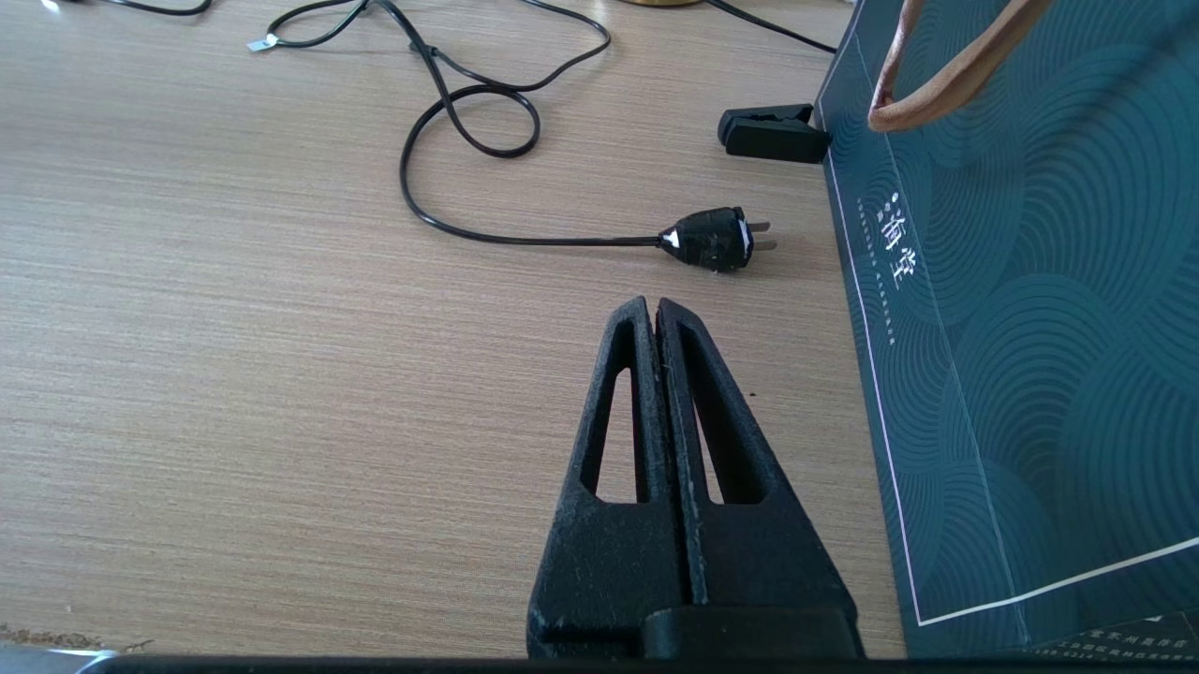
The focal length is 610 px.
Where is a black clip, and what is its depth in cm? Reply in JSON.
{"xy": [773, 133], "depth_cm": 27.4}
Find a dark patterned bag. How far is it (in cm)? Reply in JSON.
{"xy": [1030, 329], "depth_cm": 15.5}
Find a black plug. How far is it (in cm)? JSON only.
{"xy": [712, 238], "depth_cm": 24.2}
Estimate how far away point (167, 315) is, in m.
0.24
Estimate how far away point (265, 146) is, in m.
0.28
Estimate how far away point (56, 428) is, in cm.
21.3
